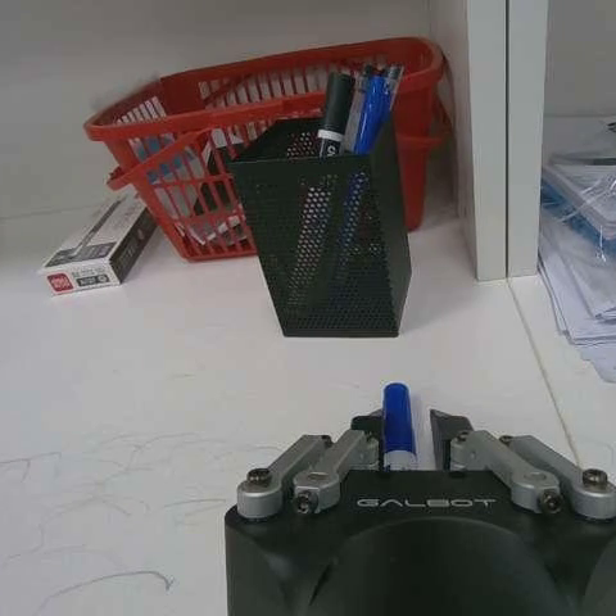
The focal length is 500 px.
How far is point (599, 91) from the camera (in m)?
0.484
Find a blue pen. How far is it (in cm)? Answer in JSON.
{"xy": [399, 413], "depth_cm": 22.1}
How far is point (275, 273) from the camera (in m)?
0.279
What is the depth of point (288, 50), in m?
0.453
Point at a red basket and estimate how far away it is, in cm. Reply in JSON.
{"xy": [172, 135], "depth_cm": 32.3}
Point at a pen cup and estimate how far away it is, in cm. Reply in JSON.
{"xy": [326, 217], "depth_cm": 25.2}
